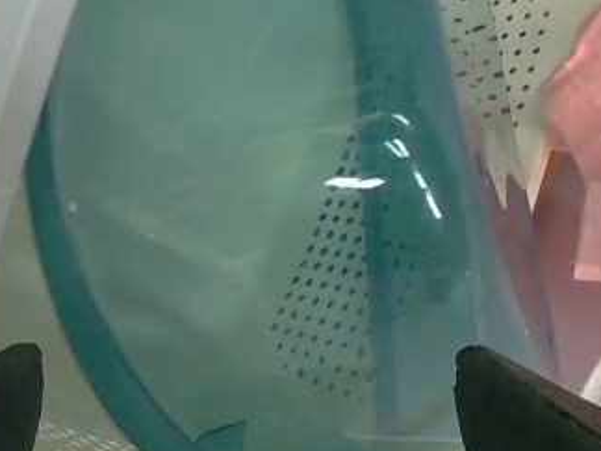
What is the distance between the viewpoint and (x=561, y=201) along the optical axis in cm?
35.1

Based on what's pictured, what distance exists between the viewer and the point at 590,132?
33.8 cm

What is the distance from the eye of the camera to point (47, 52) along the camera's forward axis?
5.62 inches

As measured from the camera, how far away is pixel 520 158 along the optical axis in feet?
1.206

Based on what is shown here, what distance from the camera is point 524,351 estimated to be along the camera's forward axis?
0.984ft

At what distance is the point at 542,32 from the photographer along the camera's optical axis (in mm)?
399

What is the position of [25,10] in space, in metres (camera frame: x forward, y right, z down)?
(0.140, -0.054, -0.042)

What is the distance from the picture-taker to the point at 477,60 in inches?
15.81

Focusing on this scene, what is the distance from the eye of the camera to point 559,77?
0.346 m

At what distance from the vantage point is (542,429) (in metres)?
0.106
